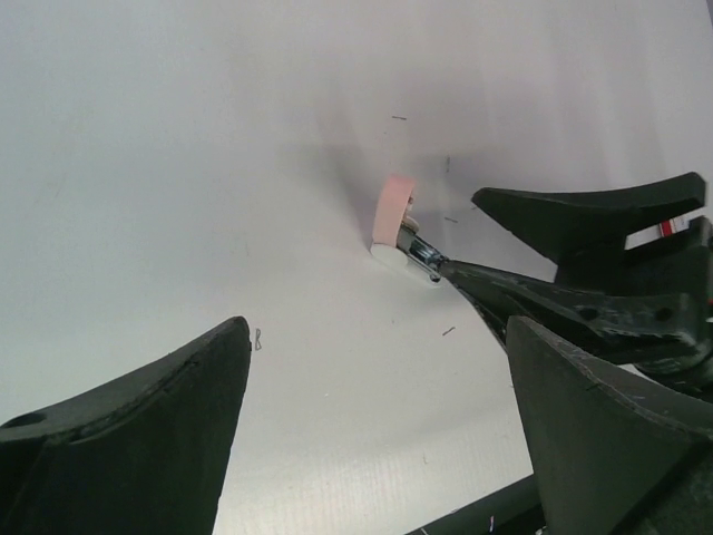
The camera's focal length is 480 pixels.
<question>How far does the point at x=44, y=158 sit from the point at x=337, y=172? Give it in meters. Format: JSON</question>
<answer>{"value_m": 0.160}</answer>
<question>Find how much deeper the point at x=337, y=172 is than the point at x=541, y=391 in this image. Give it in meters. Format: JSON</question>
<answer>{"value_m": 0.206}</answer>
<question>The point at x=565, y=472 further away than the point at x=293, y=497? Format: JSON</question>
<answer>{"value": false}</answer>
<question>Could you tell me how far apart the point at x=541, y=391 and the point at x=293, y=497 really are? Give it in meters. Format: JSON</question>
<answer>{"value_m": 0.205}</answer>
